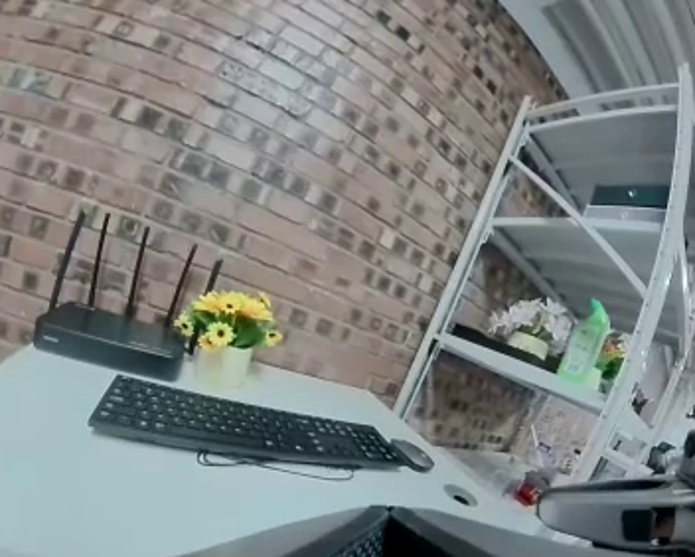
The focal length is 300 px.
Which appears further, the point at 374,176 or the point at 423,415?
the point at 423,415

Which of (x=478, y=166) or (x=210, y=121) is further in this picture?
(x=478, y=166)

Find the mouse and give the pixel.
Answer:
(407, 457)

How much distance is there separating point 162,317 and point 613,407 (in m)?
0.975

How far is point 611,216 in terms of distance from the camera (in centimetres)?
62.7

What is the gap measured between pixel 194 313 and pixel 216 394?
0.149 metres

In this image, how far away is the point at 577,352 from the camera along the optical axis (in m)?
0.592

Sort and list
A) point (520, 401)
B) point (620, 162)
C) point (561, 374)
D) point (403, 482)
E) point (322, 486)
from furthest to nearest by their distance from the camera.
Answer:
point (520, 401) → point (620, 162) → point (561, 374) → point (403, 482) → point (322, 486)

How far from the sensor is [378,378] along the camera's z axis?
2.959 ft

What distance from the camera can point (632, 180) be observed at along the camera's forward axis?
0.834m

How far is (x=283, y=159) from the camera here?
0.744 m

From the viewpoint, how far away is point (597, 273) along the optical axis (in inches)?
31.83

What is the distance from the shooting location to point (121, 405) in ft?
0.930

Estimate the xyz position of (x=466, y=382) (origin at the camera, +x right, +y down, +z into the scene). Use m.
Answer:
(0.476, 0.400, 1.068)

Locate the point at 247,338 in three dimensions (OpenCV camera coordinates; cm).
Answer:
(-19.3, 11.0, 55.7)

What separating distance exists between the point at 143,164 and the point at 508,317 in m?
0.979

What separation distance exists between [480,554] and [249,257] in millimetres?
740

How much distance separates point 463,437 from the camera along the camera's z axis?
1105mm
